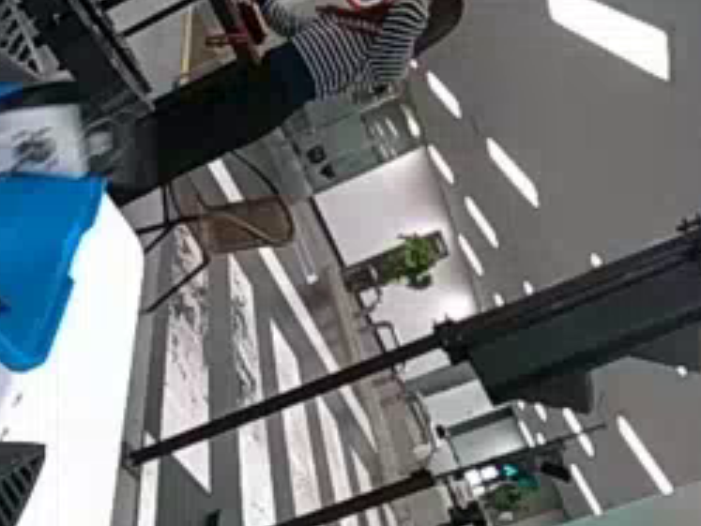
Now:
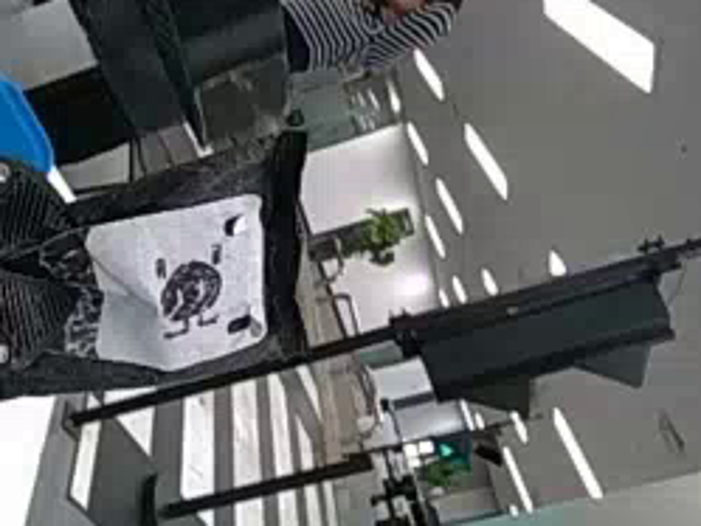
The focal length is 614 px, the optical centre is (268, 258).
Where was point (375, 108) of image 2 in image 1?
[395, 135]
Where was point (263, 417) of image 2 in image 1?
[317, 450]
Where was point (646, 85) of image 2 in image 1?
[663, 74]
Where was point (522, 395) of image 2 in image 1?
[579, 391]
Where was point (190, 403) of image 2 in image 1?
[244, 439]
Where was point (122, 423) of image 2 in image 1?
[179, 460]
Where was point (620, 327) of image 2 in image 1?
[670, 310]
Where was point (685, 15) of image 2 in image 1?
[692, 1]
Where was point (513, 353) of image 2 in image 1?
[564, 347]
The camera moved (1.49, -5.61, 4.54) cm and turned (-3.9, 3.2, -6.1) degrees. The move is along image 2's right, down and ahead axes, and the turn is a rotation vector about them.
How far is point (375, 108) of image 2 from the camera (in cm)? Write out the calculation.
In image 1: (395, 135)
Lens distortion: small
Without the rotation = (395, 135) rotated by (3.9, -3.2, 6.1) degrees = (376, 105)
Parallax in y = 105 - 108 = -3 px, too small to triangulate
Depth ≈ 644.9 cm
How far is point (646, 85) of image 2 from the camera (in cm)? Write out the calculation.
In image 1: (663, 74)
Lens distortion: small
Without the rotation = (663, 74) rotated by (3.9, -3.2, 6.1) degrees = (643, 76)
Parallax in y = 76 - 85 = -9 px, too small to triangulate
Depth ≈ 306.6 cm
